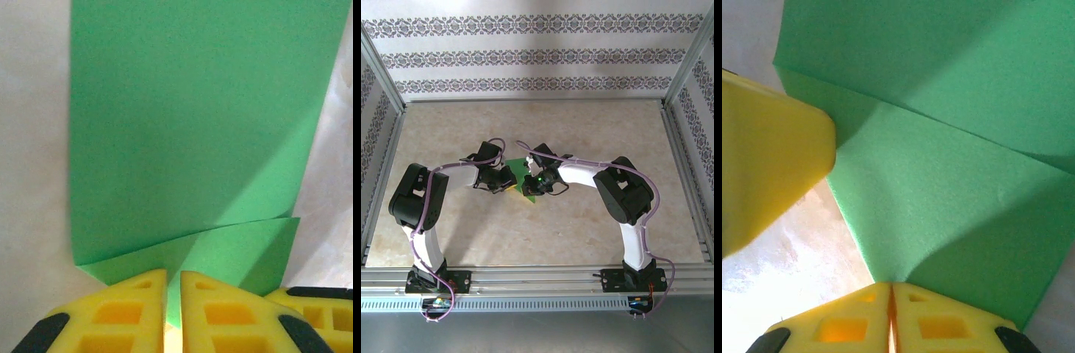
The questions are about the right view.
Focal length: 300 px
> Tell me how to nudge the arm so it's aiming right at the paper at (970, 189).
right by 1.7 cm / up by 4.1 cm
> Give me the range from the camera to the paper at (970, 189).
~7.1 cm
